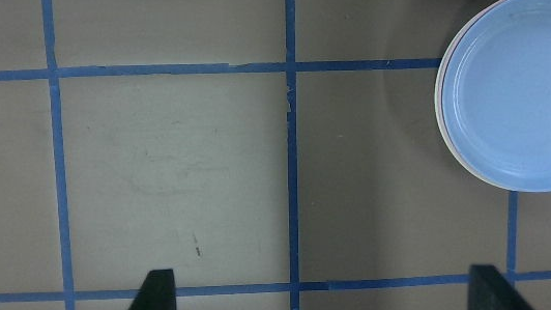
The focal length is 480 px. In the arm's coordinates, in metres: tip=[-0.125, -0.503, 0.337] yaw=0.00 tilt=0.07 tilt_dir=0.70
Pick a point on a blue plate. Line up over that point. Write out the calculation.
Blue plate: pixel (525, 82)
Spot straight below the gripper: (278, 138)
Gap right in the image ≈ 0.259 m
Gap up in the image ≈ 0.053 m
Image right, in the arm's axes = (cos(yaw), sin(yaw)) = (cos(0.00), sin(0.00)) = (1.000, 0.000)
Image up, in the arm's axes = (-sin(yaw), cos(yaw)) = (0.000, 1.000)
Move = gap right · image right + gap up · image up = 0.259 · (1.000, 0.000) + 0.053 · (0.000, 1.000) = (0.259, 0.053) m
Target = tip + move = (-0.125, -0.503) + (0.259, 0.053) = (0.134, -0.450) m
Distance to move = √(0.259² + 0.053²) = 0.264 m
Lined up already (within 0.02 m)? 0.264 ≥ 0.02, so no
